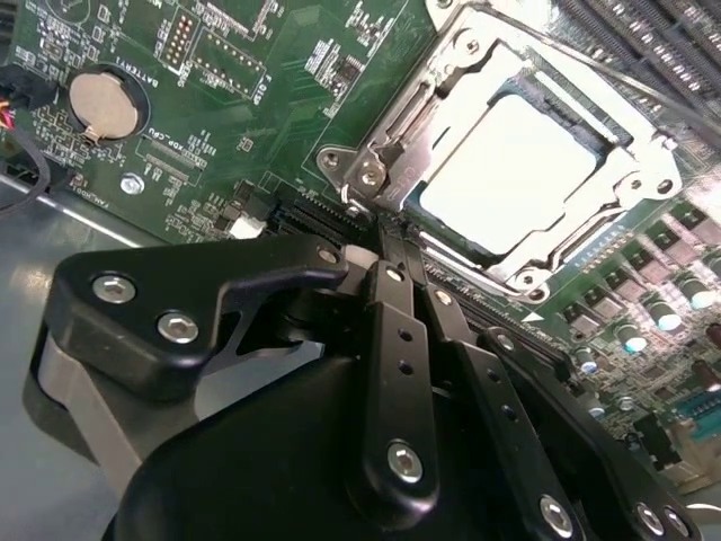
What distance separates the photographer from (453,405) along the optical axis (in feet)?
0.295

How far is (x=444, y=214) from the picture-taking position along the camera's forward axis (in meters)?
0.145

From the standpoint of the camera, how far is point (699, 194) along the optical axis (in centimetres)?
14.6

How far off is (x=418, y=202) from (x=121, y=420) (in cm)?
10.9

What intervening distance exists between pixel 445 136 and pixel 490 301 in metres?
0.073

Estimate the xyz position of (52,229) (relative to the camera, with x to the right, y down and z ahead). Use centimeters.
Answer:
(-10.1, -1.3, 14.6)

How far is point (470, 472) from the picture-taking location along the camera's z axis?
2.94 inches

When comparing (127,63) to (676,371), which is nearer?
(127,63)

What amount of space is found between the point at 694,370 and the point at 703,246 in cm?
6.7

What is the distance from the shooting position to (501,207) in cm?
14.4

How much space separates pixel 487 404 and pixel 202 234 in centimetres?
12.1

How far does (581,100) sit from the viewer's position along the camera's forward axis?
0.129 m

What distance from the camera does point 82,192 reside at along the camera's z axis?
156mm

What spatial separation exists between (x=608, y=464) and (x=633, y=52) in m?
0.107

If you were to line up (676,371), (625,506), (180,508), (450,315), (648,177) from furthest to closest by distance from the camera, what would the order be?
(676,371)
(648,177)
(450,315)
(625,506)
(180,508)

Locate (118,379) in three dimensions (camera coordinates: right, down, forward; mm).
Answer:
(-36, 17, 67)

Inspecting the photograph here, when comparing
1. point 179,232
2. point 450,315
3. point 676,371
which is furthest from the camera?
point 676,371

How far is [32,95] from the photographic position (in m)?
0.127

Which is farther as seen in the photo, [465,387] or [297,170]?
[297,170]

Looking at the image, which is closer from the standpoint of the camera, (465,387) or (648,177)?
(465,387)

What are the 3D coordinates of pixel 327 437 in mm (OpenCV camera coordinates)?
(-5, 26, 69)

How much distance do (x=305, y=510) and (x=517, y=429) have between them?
0.042m

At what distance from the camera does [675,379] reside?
0.197 metres
